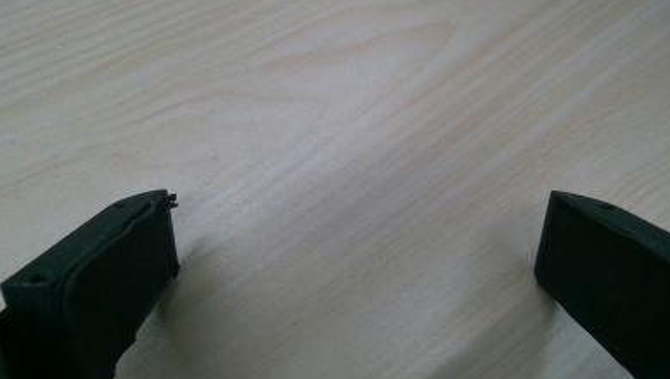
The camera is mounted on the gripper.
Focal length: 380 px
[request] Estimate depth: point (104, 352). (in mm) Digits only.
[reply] 63
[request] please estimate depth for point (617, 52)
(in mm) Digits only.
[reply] 133
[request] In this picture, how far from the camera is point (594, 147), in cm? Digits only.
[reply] 11.5
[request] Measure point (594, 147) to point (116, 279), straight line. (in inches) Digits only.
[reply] 5.2
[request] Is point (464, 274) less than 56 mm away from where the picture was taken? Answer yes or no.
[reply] no
